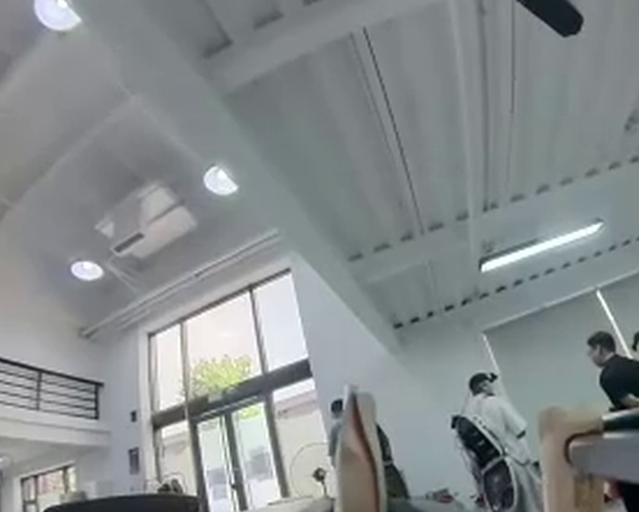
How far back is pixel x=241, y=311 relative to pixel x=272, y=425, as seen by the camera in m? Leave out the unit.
1.30

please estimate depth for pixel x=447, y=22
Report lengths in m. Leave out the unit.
1.52

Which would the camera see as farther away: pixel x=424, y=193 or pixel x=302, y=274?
pixel x=302, y=274

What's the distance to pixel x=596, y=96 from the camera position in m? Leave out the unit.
1.94

